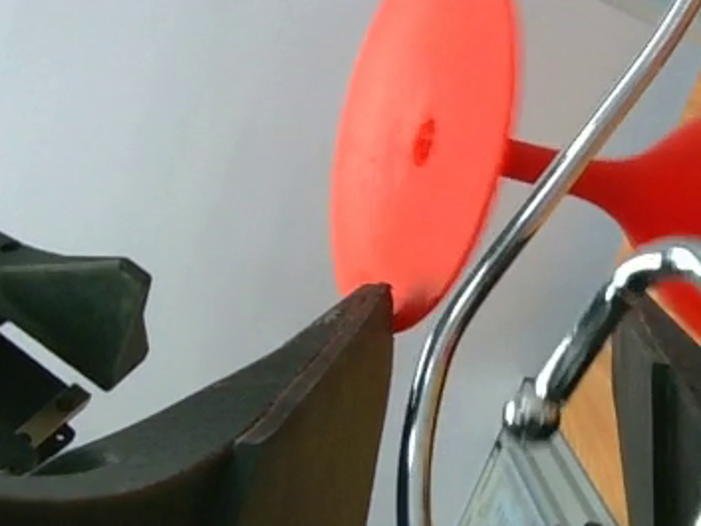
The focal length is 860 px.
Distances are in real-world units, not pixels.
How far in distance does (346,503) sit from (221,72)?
2.103 feet

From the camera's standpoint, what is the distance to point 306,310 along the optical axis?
0.794 m

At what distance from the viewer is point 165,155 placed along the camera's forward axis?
28.91 inches

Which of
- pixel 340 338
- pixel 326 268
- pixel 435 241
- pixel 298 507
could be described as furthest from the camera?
pixel 326 268

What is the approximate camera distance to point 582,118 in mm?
748

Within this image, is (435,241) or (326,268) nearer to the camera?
(435,241)

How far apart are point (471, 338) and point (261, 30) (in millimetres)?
343

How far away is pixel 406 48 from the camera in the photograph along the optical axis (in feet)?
0.550

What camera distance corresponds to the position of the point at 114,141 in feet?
2.384

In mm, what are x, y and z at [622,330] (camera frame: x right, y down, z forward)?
(39, 10, 119)

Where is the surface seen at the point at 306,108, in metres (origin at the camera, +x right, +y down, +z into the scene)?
(-0.034, -0.130, 0.729)

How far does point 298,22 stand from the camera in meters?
0.704

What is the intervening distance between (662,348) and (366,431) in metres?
0.041

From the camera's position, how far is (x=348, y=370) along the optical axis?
0.359 ft

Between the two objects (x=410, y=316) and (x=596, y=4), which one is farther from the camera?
(x=596, y=4)

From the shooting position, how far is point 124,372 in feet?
1.140

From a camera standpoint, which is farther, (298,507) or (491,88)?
(491,88)

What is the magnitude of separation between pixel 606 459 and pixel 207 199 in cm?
39.1

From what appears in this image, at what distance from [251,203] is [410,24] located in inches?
23.37

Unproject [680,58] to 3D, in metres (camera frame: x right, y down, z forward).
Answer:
(0.298, -0.186, 0.728)

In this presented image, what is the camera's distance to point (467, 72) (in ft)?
0.469

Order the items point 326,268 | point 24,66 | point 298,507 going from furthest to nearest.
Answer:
point 326,268
point 24,66
point 298,507

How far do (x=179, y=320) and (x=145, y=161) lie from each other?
142mm
